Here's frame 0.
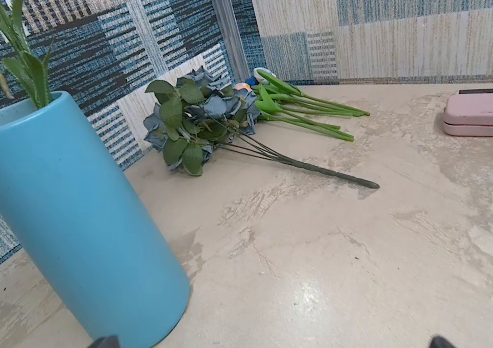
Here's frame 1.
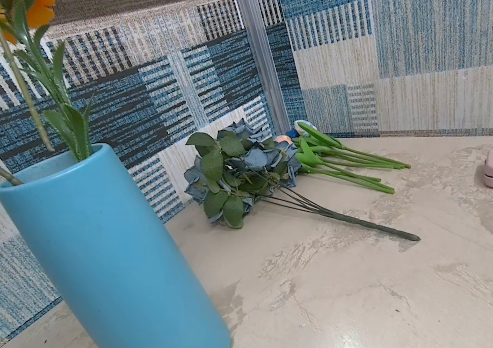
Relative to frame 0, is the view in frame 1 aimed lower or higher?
Higher.

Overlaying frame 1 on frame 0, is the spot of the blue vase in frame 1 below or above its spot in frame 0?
Below.

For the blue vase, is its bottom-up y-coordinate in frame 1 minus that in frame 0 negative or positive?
Negative.

